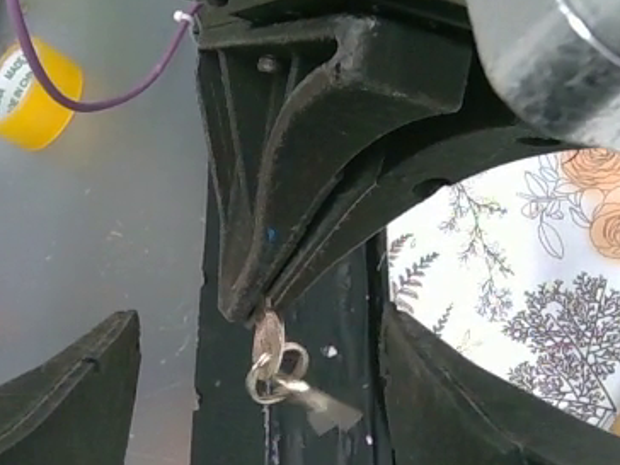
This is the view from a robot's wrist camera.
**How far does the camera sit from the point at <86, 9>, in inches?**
25.8 in or so.

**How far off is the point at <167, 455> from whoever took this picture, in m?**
It's roughly 0.401 m from the lens.

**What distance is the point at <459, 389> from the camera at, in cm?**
9.8 cm, roughly.

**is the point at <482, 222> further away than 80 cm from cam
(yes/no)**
No

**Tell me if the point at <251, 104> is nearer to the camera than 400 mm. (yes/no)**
Yes

